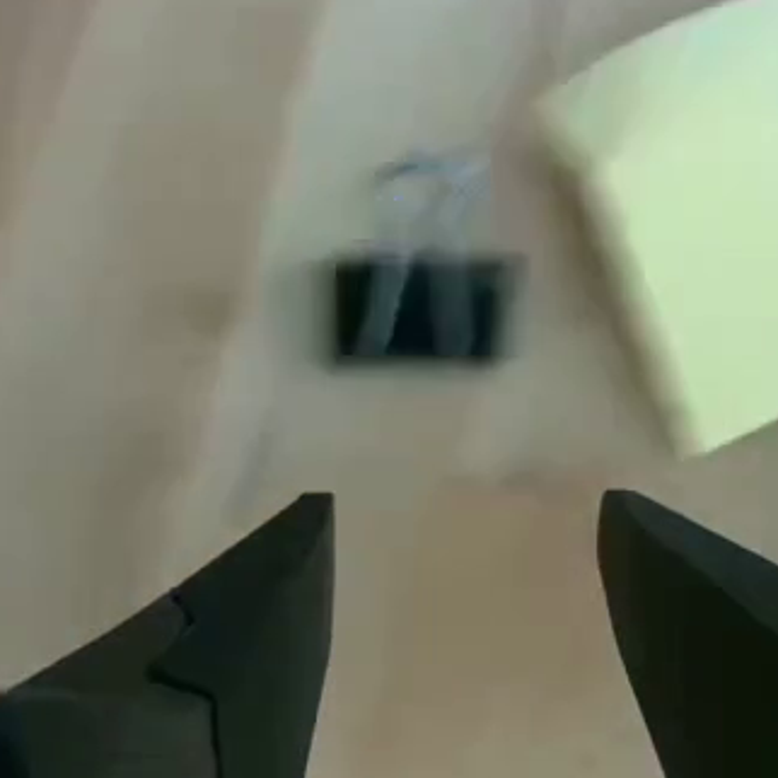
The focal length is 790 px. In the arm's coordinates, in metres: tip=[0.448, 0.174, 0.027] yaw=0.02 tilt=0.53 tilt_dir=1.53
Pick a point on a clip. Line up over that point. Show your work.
Clip: pixel (419, 303)
Spot straight below the gripper: (460, 538)
Offset right in the image ≈ -0.008 m
Offset up in the image ≈ 0.043 m
Image right, in the arm's axes = (cos(yaw), sin(yaw)) = (cos(0.02), sin(0.02)) = (1.000, 0.020)
Image up, in the arm's axes = (-sin(yaw), cos(yaw)) = (-0.020, 1.000)
Move = offset right · image right + offset up · image up = -0.008 · (1.000, 0.020) + 0.043 · (-0.020, 1.000) = (-0.009, 0.043) m
New position = tip + move = (0.448, 0.174) + (-0.009, 0.043) = (0.439, 0.217) m
Length of the move = √((-0.009)² + 0.043²) = 0.044 m
Lined up before the move (within 0.02 m)? 0.044 ≥ 0.02, so no
